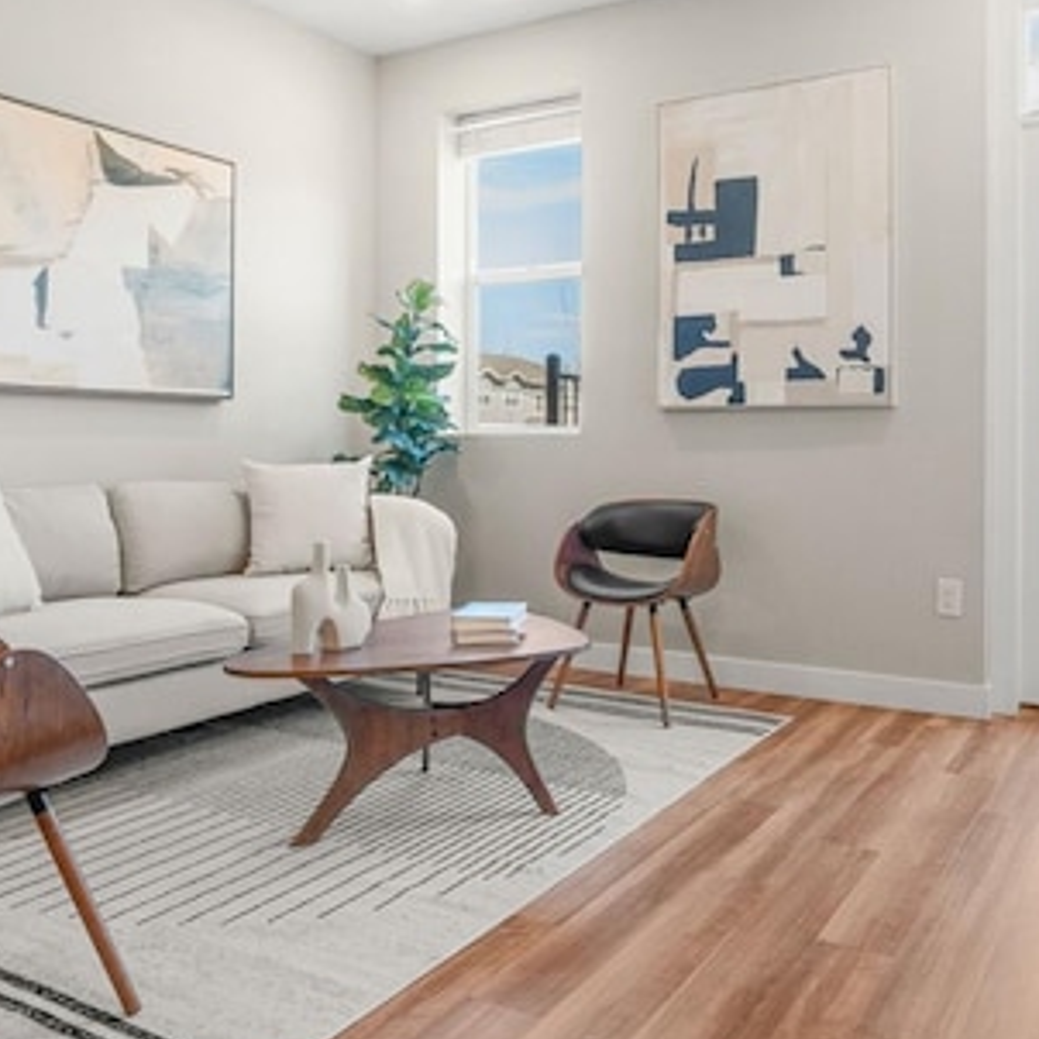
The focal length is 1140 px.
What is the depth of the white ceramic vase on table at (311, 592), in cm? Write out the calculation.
Edges: (314, 544), (310, 656)
Actual span ≈ 28.5 cm
Apparent span = √((314 - 310)² + (656 - 544)²) = 112 px
Distance = focal length · actual span / apparent span = 1140 · 28.5 / 112 = 290.1 cm
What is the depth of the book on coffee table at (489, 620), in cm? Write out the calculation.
Edges: (451, 624), (526, 622)
Actual span ≈ 20.4 cm
Apparent span = √((526 - 451)² + (624 - 622)²) = 75 px
Distance = focal length · actual span / apparent span = 1140 · 20.4 / 75 = 310.1 cm
